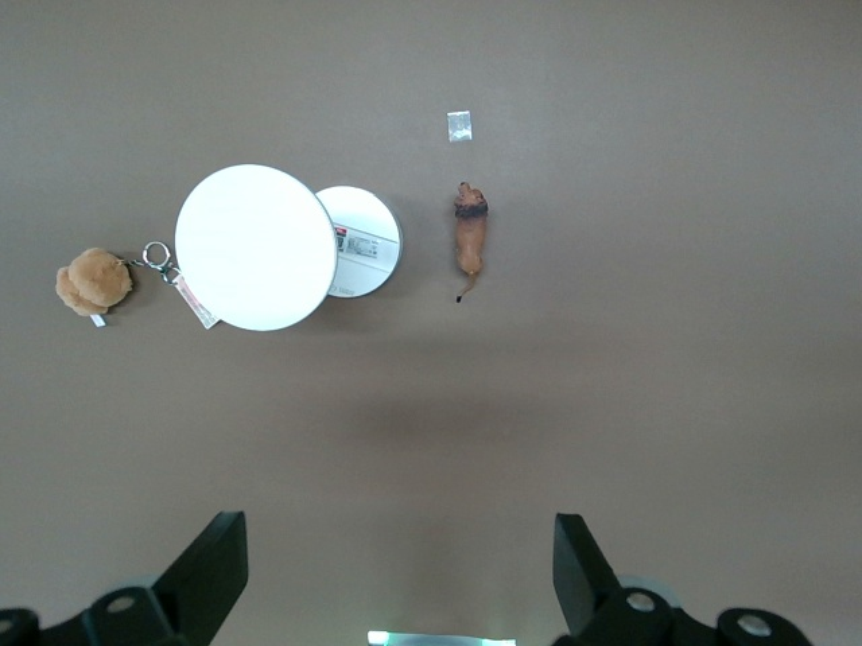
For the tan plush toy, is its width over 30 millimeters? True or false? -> true
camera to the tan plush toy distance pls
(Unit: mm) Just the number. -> 561
